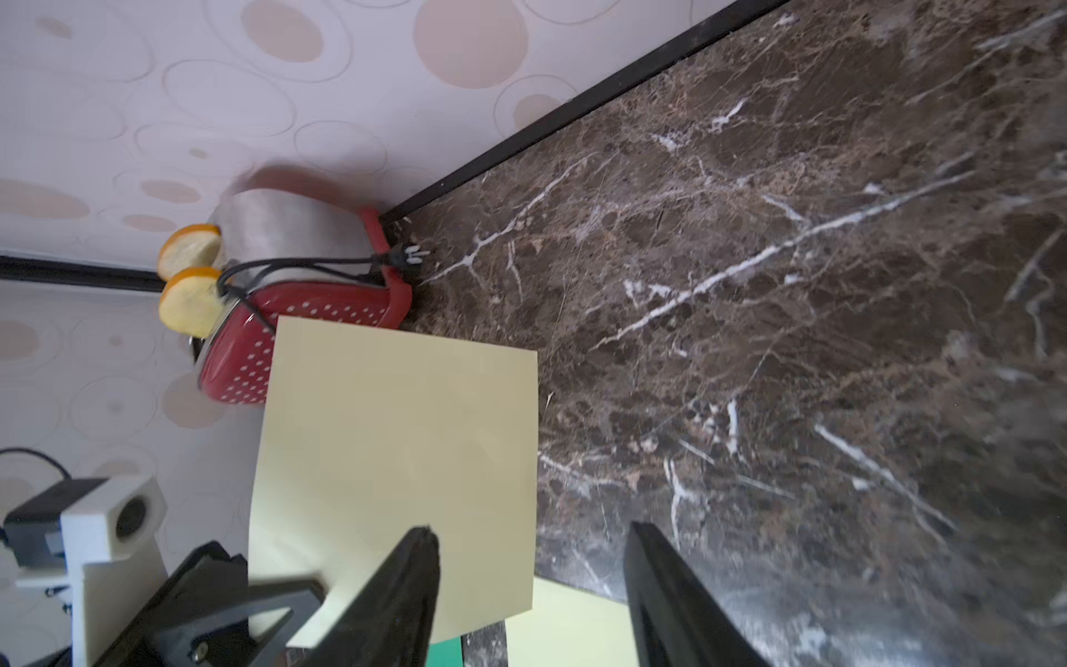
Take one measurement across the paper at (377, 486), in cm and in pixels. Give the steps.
Actual size: about 17.3 cm
Endpoints: (255, 479), (535, 496)
Apparent size = sqrt((535 - 255)^2 + (496 - 479)^2) = 281 px
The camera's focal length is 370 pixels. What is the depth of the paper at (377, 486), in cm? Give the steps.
Depth = focal length * actual size / apparent size = 370 * 17.3 / 281 = 22.8 cm
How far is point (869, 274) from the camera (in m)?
0.256
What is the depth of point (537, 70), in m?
0.378
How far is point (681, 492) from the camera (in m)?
0.321
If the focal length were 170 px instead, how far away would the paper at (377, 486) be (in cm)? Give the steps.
Depth = focal length * actual size / apparent size = 170 * 17.3 / 281 = 10.5 cm
